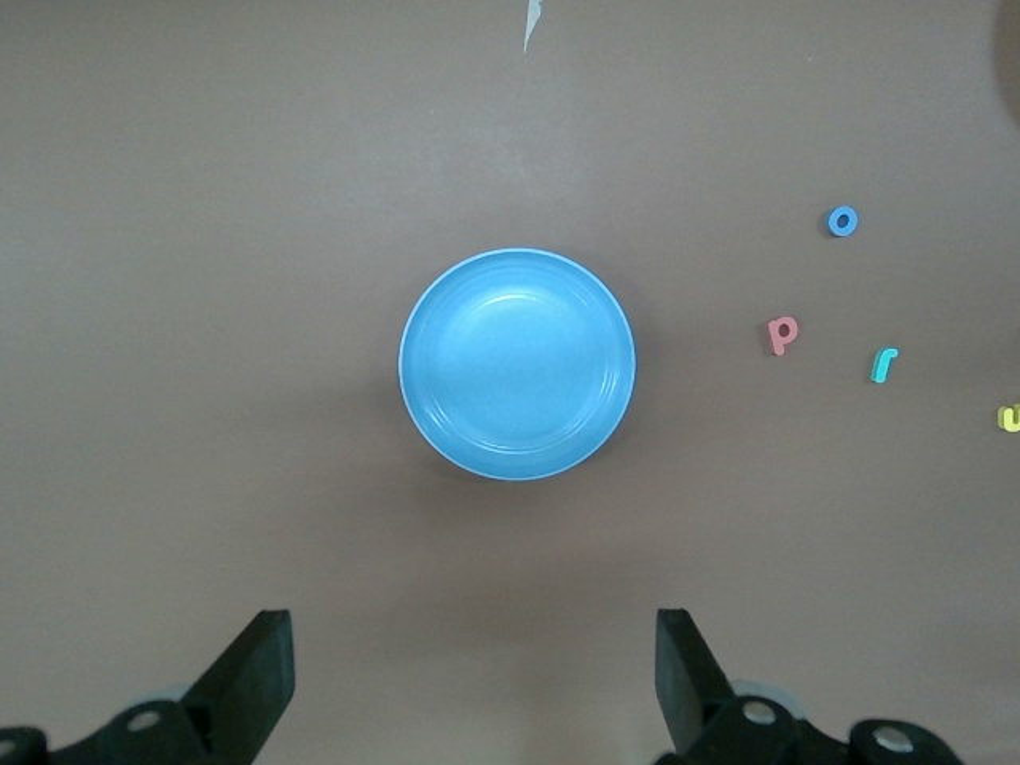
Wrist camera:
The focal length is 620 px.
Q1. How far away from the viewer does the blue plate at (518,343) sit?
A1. Close to 20.9 in.

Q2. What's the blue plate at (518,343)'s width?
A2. Roughly 7.7 in.

